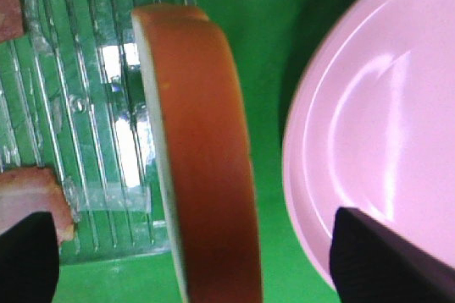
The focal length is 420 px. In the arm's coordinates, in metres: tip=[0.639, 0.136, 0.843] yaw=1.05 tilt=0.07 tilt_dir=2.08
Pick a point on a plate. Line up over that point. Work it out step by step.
Plate: pixel (374, 143)
Spot straight below the gripper: (192, 239)
Error right in the image ≈ 0.103 m
Error up in the image ≈ -0.007 m (as if seen from straight overhead; perspective puts the point's pixel above the landing spot)
Image right, in the arm's axes = (cos(yaw), sin(yaw)) = (cos(1.05), sin(1.05)) = (0.498, 0.867)
Image up, in the arm's axes = (-sin(yaw), cos(yaw)) = (-0.867, 0.498)
Move = error right × image right + error up × image up = 0.103 × (0.498, 0.867) + (-0.007) × (-0.867, 0.498) = (0.057, 0.086) m
Target = tip + move = (0.639, 0.136) + (0.057, 0.086) = (0.696, 0.222) m
Distance to move = √(0.057² + 0.086²) = 0.103 m
Lined up before moving (within 0.02 m)? 0.103 ≥ 0.02, so no
